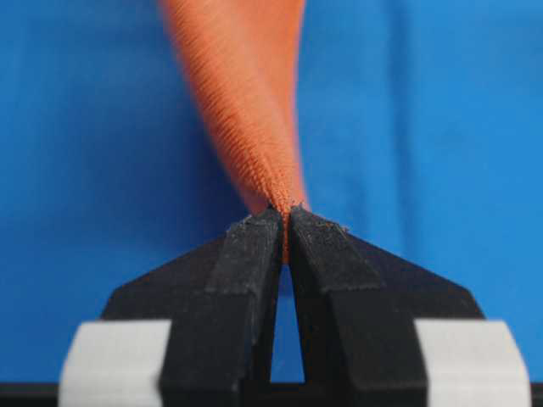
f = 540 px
The camera is separated from the surface at (333, 118) by 13.0 in.
Relative to the camera, the surface at (203, 224) sits at a depth of 12.2 in.
The camera is separated from the surface at (517, 97) by 13.3 in.
distance from the surface at (333, 118) to the surface at (23, 19) is roughly 8.0 in
The z-distance from the camera to the surface at (379, 142) is 12.9 in.
